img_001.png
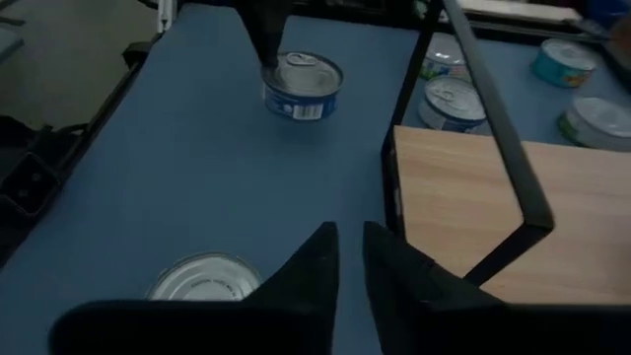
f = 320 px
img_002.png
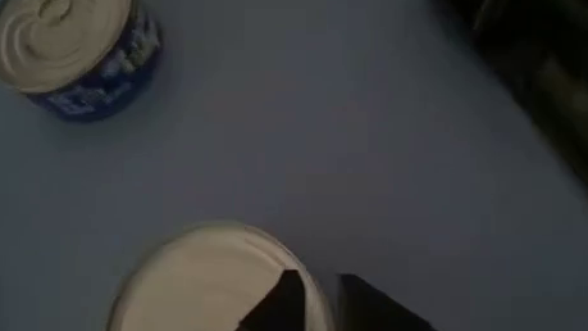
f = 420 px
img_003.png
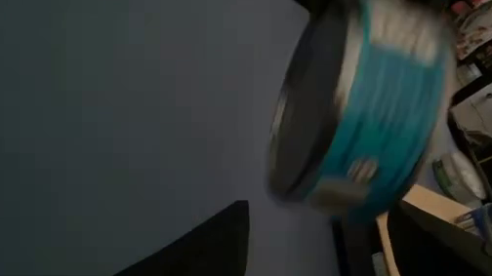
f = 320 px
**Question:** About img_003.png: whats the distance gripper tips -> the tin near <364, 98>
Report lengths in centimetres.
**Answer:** Approximately 4.7 centimeters

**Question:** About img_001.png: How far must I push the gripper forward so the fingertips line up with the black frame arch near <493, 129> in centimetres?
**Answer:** Approximately 3.7 centimeters

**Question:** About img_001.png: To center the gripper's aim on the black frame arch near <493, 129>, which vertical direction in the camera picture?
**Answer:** Up

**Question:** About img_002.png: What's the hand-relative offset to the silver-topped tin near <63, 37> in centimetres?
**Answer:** Left 12.5 centimeters, up 7.2 centimeters, forward 13.1 centimeters

